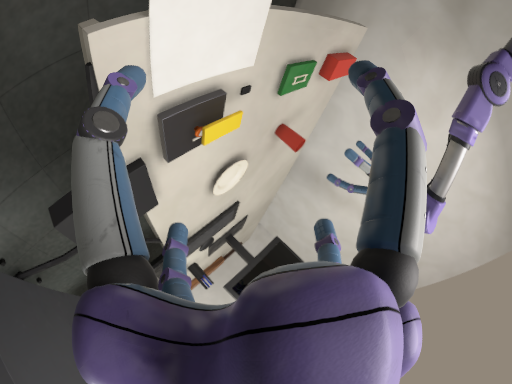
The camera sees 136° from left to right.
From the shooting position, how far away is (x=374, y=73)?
3.68 inches

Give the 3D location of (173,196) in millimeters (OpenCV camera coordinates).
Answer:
(-256, 14, 636)

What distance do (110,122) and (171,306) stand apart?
72mm

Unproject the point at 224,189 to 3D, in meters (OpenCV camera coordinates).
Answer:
(-0.127, -0.010, 0.862)

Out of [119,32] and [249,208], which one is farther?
[249,208]

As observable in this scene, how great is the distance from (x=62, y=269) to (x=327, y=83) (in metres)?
2.52

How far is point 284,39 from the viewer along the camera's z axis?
1.487 feet

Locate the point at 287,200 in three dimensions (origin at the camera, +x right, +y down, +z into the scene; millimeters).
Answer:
(417, 113, 2828)

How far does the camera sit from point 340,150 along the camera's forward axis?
1841 millimetres

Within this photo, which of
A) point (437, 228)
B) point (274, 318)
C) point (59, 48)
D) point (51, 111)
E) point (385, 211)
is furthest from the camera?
point (437, 228)

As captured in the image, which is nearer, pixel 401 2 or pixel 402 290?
pixel 402 290

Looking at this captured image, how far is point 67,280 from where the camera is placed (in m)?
1.48

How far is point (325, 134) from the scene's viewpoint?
186.2 cm

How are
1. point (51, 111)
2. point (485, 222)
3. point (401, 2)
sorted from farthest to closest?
1. point (485, 222)
2. point (401, 2)
3. point (51, 111)

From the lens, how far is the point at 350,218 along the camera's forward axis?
219.1 cm

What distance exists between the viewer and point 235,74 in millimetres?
443

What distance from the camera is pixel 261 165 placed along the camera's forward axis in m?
1.07

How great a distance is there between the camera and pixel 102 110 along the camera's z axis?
2.74 inches

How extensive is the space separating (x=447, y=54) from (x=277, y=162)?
4.497ft

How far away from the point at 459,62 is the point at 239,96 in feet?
4.74

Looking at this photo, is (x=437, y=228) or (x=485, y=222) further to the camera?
(x=437, y=228)

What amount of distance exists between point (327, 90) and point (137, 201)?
988mm

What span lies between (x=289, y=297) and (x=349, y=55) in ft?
3.39
